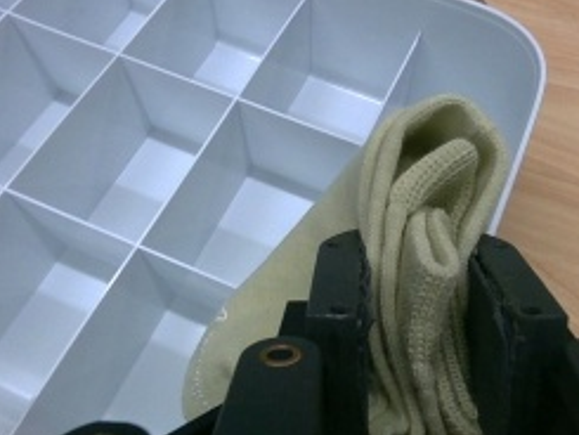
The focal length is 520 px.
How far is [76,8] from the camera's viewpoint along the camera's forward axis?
0.980 ft

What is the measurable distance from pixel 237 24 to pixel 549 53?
0.195 metres

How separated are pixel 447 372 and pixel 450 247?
0.022 metres

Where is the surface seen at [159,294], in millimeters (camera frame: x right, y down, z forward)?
(-56, 34, 237)

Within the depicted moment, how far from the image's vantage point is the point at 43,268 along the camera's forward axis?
260mm

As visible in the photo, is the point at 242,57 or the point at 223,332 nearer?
the point at 223,332

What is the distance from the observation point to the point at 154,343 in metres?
0.244

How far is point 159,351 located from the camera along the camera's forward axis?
0.243 meters

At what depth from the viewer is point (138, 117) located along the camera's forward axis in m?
0.280

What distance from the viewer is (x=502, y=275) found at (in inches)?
3.21

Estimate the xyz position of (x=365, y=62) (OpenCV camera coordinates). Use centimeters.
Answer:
(4.2, -8.5, 28.4)

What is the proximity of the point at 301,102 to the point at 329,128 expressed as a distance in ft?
0.080

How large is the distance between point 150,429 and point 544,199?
0.740ft

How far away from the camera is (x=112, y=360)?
22.1 cm

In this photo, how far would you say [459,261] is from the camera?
8.6cm

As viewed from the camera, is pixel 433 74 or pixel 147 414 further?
pixel 433 74

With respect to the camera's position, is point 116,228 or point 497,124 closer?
point 497,124
